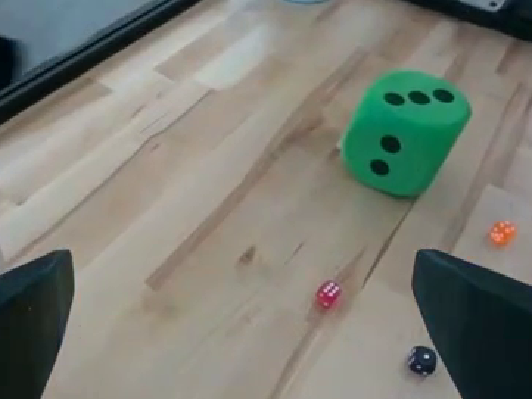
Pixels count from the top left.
**If objects in the photo were listed from top to bottom, which of the green die at [413, 112] or the orange-red die at [501, 233] would come earlier?
A: the orange-red die
B: the green die**
B

**Split the photo with one vertical cut so the orange-red die at [501, 233] and the green die at [413, 112] land in different parts: is the orange-red die at [501, 233] in the right or left part?
A: left
B: right**
B

**Suppose a coordinate system puts the orange-red die at [501, 233] at a lower x than the green die at [413, 112]. Toward which image side, left or right, does x increase?
A: left
B: right**
A

